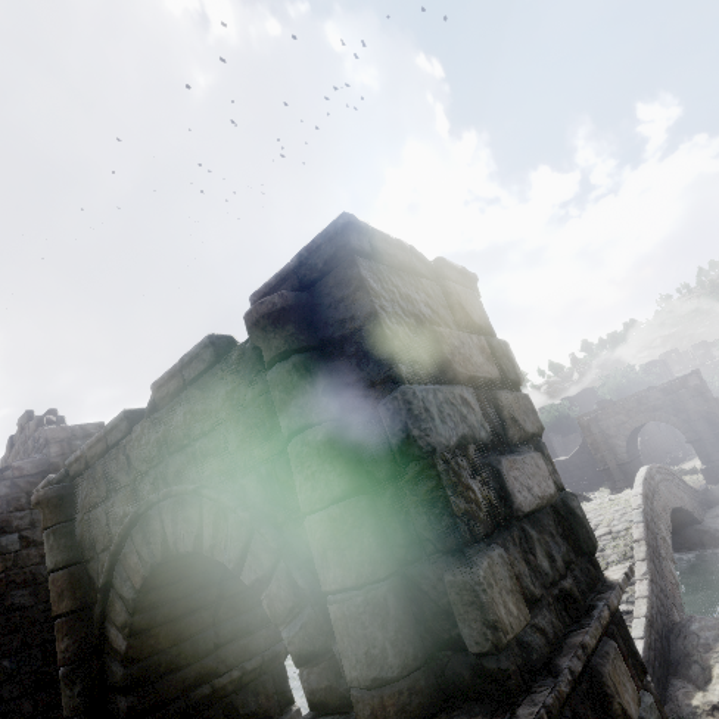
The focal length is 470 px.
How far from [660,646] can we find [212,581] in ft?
33.6

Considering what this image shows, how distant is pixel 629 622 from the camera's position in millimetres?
11444

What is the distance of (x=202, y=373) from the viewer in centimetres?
525

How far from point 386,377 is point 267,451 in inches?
63.2

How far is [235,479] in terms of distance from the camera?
15.9 feet

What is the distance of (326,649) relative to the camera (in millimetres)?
3887

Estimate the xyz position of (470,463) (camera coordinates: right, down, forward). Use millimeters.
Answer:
(924, 864, 3832)

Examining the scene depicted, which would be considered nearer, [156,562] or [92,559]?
[156,562]

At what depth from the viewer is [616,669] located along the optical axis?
385cm

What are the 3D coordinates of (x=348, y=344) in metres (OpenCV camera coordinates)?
(-0.09, -0.12, 3.96)

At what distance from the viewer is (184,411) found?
5.48 metres

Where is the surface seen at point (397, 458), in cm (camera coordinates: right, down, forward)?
(29, 76, 352)

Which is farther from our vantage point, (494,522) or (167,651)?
(167,651)

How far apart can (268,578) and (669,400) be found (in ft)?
101

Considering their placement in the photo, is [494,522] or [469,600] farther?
[494,522]

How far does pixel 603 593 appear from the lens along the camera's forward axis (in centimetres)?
426

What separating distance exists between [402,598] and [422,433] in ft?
4.07

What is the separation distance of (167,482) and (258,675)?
4.01m

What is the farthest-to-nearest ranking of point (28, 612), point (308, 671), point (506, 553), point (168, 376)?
point (28, 612) > point (168, 376) > point (308, 671) > point (506, 553)

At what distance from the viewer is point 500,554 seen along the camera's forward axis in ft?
11.2

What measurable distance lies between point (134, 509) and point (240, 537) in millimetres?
2004

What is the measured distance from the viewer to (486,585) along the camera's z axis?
123 inches

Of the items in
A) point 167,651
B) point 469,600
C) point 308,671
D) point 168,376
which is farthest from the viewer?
point 167,651
